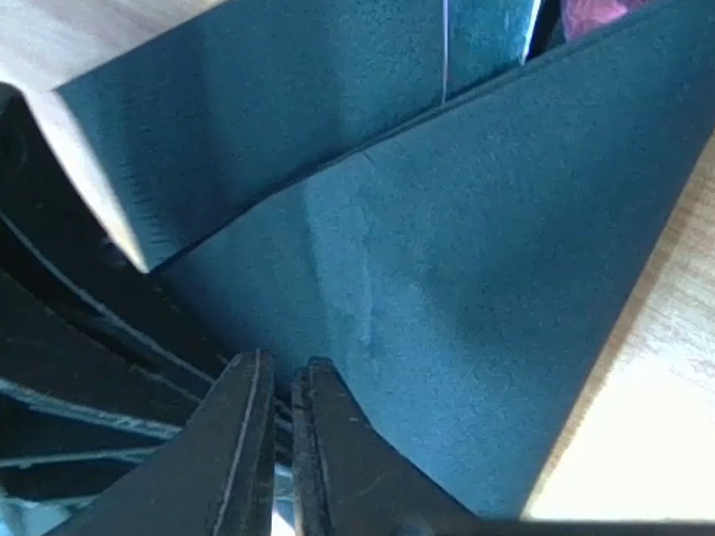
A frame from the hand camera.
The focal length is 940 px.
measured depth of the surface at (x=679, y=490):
15.6 centimeters.
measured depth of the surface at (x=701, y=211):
13.0 centimeters.
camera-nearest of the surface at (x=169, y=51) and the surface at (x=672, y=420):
The surface at (x=672, y=420).
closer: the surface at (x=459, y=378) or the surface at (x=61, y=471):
The surface at (x=459, y=378).
